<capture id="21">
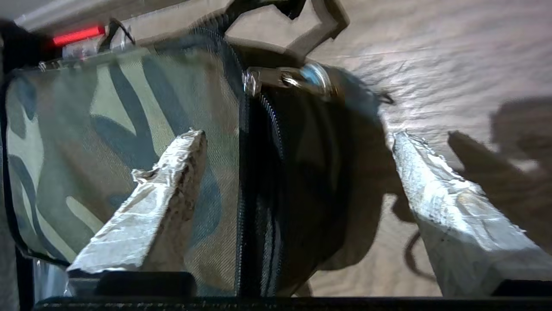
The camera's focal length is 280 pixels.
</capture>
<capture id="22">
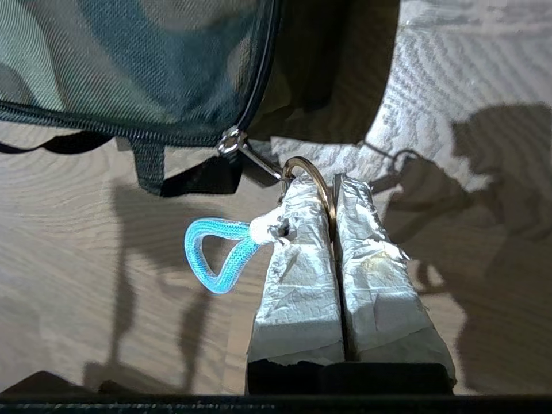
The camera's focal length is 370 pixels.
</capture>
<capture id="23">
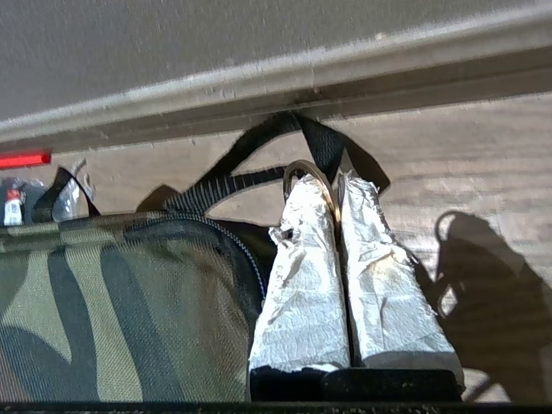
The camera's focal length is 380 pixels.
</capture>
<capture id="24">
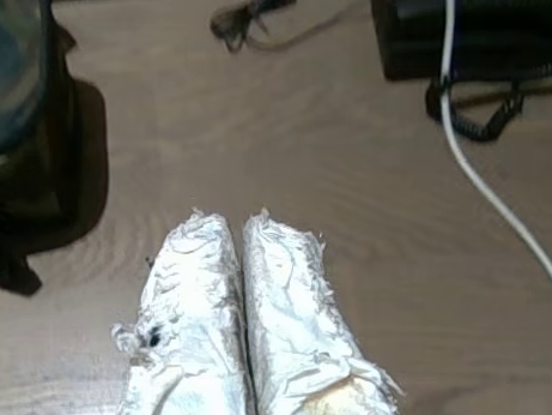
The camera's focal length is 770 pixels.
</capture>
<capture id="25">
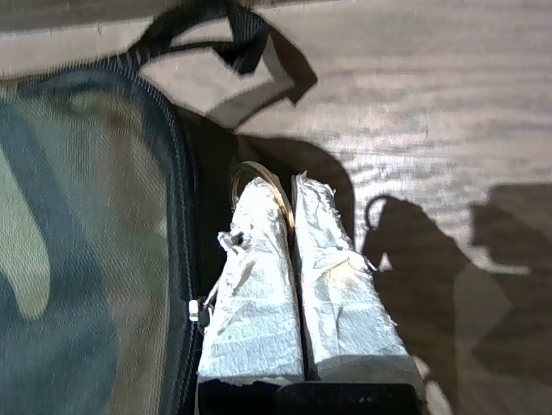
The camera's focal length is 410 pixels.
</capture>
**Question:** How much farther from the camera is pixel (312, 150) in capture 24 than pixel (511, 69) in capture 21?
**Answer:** 615 mm

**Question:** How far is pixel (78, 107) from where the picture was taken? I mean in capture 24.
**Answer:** 844 mm

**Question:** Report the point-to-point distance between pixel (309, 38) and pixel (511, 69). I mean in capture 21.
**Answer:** 175 mm

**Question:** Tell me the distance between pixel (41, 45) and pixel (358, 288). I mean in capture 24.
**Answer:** 368 mm

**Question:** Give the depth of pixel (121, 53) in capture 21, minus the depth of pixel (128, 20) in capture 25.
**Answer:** -140 mm

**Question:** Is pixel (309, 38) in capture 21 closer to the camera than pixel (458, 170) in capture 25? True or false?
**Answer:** false

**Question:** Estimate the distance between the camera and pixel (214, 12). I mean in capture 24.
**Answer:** 910 mm

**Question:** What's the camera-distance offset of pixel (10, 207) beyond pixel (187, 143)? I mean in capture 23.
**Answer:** 160 mm

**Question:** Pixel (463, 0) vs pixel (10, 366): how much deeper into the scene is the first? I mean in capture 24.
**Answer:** 119 mm

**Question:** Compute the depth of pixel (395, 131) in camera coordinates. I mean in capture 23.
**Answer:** 273 mm

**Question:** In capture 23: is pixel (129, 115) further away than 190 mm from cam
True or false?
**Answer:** true

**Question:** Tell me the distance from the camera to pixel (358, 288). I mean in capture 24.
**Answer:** 753 mm

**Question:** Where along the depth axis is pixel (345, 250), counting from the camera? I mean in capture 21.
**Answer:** 296 mm

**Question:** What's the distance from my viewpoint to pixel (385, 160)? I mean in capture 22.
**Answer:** 282 mm

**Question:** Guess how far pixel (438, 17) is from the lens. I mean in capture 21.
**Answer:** 234 mm

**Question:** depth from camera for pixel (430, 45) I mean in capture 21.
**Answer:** 239 mm

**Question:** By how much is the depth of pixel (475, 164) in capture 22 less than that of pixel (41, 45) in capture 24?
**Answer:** 422 mm

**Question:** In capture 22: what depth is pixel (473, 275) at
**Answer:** 279 mm

